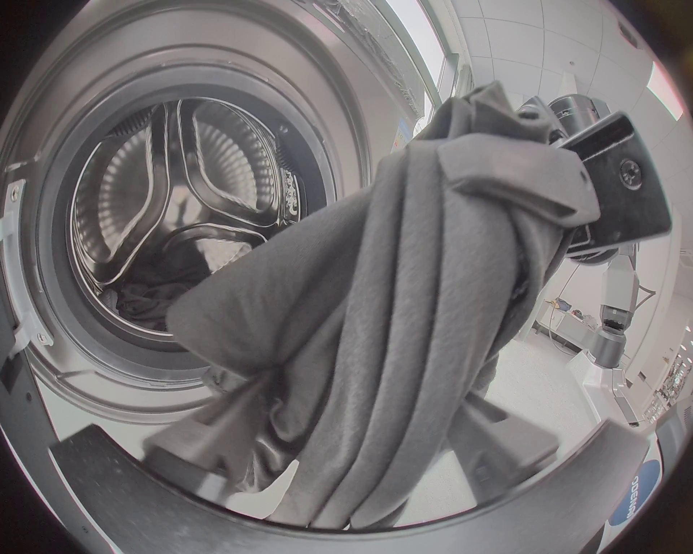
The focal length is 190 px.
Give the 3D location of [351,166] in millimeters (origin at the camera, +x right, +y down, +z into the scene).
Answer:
(7, -143, 223)

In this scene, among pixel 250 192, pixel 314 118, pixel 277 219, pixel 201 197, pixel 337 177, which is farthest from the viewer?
pixel 277 219

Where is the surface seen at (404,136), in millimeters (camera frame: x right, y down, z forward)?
(103, -243, 271)

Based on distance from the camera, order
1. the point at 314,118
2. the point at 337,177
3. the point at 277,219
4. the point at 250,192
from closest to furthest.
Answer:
the point at 314,118 → the point at 337,177 → the point at 250,192 → the point at 277,219

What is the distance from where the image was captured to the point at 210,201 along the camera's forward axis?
323 millimetres

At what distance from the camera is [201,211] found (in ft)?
1.049

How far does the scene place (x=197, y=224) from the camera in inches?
12.88

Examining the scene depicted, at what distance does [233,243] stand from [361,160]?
1.198 feet

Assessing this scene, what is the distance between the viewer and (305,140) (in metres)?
0.158

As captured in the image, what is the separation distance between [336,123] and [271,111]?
77 millimetres

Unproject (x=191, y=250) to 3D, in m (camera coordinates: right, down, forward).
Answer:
(-0.331, -0.055, 0.333)

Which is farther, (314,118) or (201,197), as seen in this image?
(201,197)

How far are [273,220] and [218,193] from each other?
0.177m

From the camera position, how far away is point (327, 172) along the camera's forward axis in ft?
0.656

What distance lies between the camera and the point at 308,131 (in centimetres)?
15.5

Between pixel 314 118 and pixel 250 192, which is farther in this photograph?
pixel 250 192

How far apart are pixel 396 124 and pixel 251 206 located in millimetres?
371

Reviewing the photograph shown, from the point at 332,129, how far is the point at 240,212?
32.9 centimetres

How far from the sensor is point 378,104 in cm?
19.3

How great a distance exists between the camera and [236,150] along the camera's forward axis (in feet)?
1.067

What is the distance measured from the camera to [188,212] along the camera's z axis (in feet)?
0.985

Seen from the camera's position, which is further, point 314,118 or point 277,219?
point 277,219
